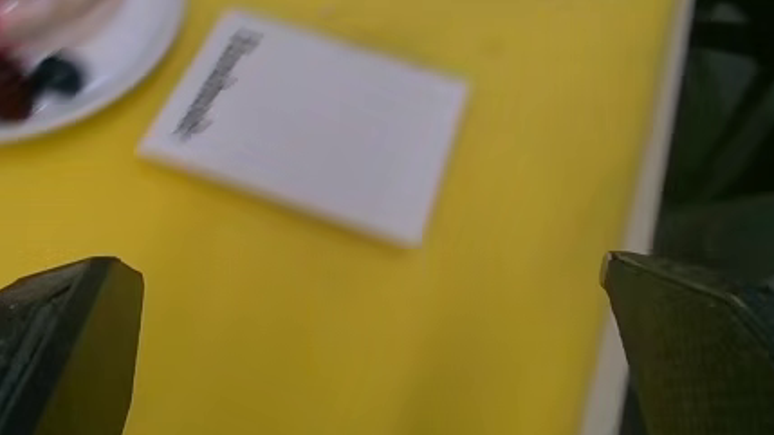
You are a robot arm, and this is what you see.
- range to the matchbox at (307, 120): 222 mm.
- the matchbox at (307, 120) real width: 87 mm.
